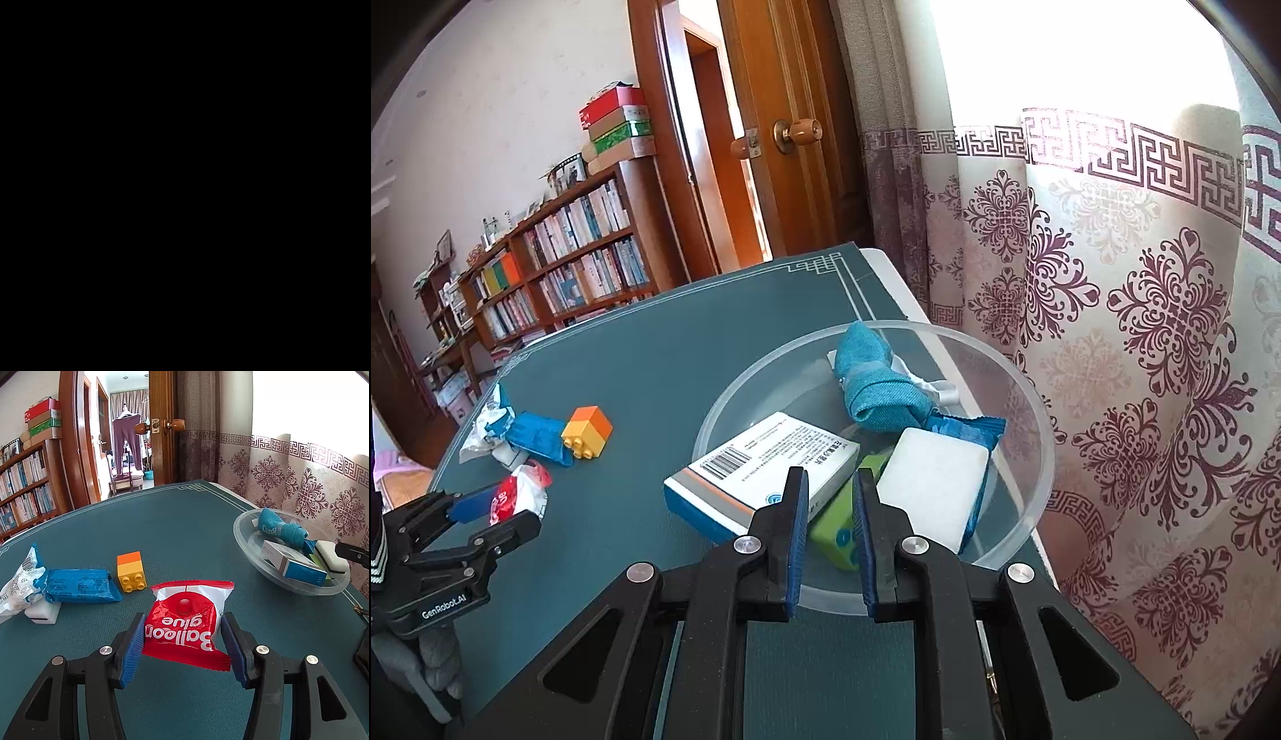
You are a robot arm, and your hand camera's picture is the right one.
> Along the viewing direction, how far away is the blue wrapper near (969, 428)? (Unit: metres) A rough figure will do.
0.20 meters
> Which one is less deep in the scene, the green block near (840, 526) or pixel (991, 580)?
pixel (991, 580)
> From the camera, how far is the white sponge near (932, 479)? (Unit: metres) A rough figure will do.
0.15 meters
> How far is pixel (991, 580) from the blue wrapper near (969, 428)? (Unit: metres) A rough figure will do.
0.14 meters
